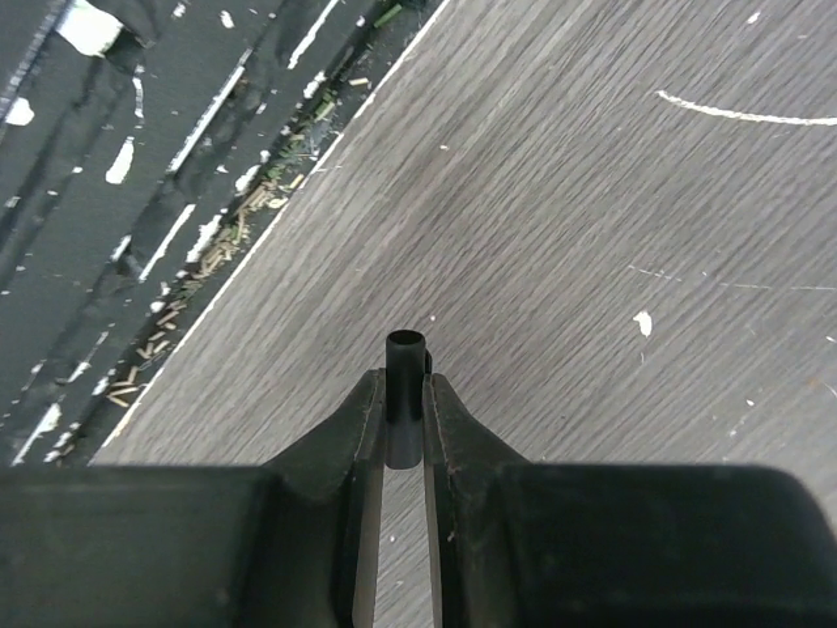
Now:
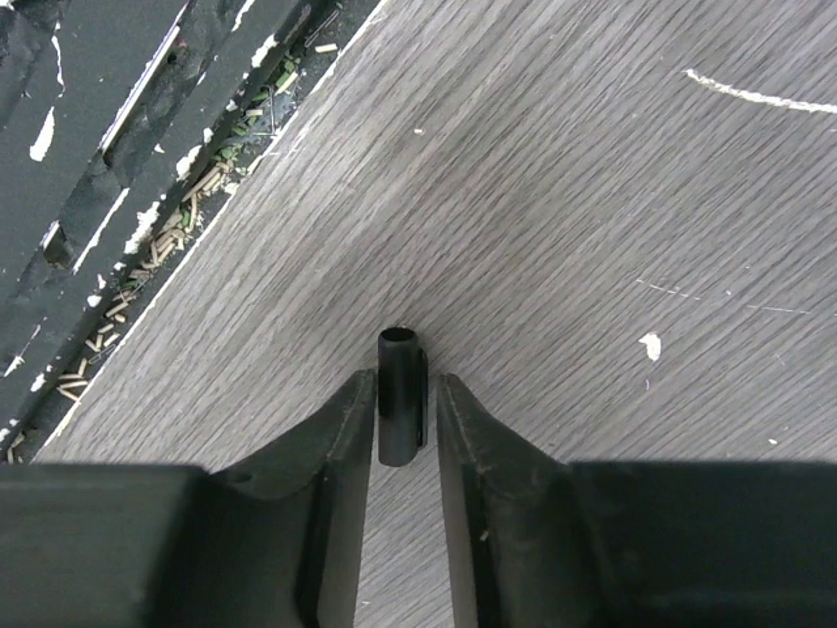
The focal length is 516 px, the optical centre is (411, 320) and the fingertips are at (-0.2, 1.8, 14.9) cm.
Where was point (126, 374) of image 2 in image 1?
[183, 374]
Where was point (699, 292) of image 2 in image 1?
[680, 274]
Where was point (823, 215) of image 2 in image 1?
[774, 205]
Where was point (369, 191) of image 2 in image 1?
[403, 199]
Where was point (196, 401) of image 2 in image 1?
[247, 395]
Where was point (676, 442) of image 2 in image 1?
[670, 408]
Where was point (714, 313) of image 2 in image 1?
[694, 291]
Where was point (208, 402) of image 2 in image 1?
[258, 395]
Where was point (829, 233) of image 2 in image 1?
[781, 220]
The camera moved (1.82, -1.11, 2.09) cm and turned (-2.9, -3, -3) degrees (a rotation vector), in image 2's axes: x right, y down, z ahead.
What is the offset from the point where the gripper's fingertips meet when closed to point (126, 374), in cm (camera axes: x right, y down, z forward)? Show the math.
Match in image 1: (183, 374)
Lens distortion: small
With the camera's turn undone = (183, 374) rotated by (2.9, 3, 3) degrees = (214, 336)
Parallax in x = 214 - 126 = 88 px
Pixels from centre = 214 - 411 = -197 px
Depth = (focal length · move right - pixels from centre · move ahead) / parallax = (516 · 1.82 - (-197) · 2.09) / 88 = (939.12 - (-411.73)) / 88 = 1350.85 / 88 = 15.4 cm
Right of the camera ≈ -8.7 cm
Down from the camera ≈ 1.6 cm
From the fingertips = (right, down, depth) - fingertips = (-8.7, 1.6, 15.4) - (-0.2, 1.8, 14.9) = (-8.5, -0.2, 0.5) cm
Would the fingertips close on that exact spot? no
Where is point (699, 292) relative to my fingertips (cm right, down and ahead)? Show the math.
Match in image 1: (680, 274)
Lens distortion: small
With the camera's turn undone = (680, 274) rotated by (2.9, 3, 3) degrees = (720, 261)
Parallax in y = 261 - 292 = -31 px
Pixels from centre = 261 - 320 = -59 px
Depth = (focal length · move down - pixels from centre · move ahead) / parallax = (516 · (-1.11) - (-59) · 2.09) / (-31) = (-572.76 - (-123.31)) / (-31) = -449.45 / (-31) = 14.5 cm
Right of the camera = (x - centre x) · depth / focal length = (699 - 411) · 14.5 / 516 = 8.1 cm
Down from the camera = (y - centre y) · depth / focal length = (292 - 320) · 14.5 / 516 = -0.8 cm
From the fingertips = (right, down, depth) - fingertips = (8.1, -0.8, 14.5) - (-0.2, 1.8, 14.9) = (8.3, -2.6, -0.4) cm
Would the fingertips close on that exact spot? no
